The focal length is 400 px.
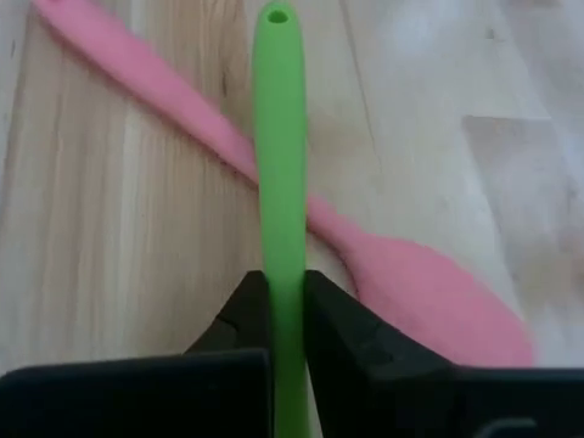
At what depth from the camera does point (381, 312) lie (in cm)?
11.8

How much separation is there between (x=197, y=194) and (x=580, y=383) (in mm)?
102

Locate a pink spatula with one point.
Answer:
(404, 286)

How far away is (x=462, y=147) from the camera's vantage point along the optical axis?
158 mm

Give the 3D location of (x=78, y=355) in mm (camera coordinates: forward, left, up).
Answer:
(94, 54, -34)

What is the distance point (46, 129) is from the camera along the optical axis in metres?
0.12

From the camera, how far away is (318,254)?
0.403ft

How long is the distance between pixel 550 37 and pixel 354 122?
132mm

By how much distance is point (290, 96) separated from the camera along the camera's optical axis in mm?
99

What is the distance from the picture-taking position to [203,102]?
12.3 cm

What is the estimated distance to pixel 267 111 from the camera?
0.10 m

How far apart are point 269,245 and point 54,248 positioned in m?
0.06

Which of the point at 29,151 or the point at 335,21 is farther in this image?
the point at 335,21

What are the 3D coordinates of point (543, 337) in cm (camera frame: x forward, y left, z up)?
(13.3, -8.1, -3.9)

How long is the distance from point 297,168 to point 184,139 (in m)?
0.05

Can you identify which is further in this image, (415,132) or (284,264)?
(415,132)

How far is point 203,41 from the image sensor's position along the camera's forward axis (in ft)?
0.47

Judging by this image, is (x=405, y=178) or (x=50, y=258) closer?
(x=50, y=258)

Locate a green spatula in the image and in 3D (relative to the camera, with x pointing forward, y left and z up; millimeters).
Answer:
(279, 145), at (99, 3, 18)
